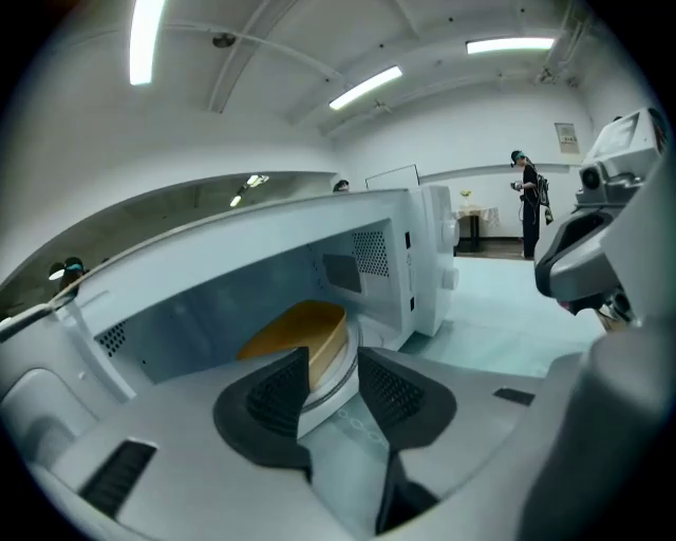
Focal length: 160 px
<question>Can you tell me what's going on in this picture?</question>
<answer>A robot gripper with black fingertips is in front of an open white microwave holding a yellowish-tan container, in a white room with a person standing in the background.</answer>
<question>The tan container at <301, 337> — depth? In cm, please.</question>
<answer>26.3 cm</answer>
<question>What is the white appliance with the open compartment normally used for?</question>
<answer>Heating food</answer>
<question>How far away from the viewer does the point at <394, 142> sit? In cm, please.</question>
<answer>265.9 cm</answer>
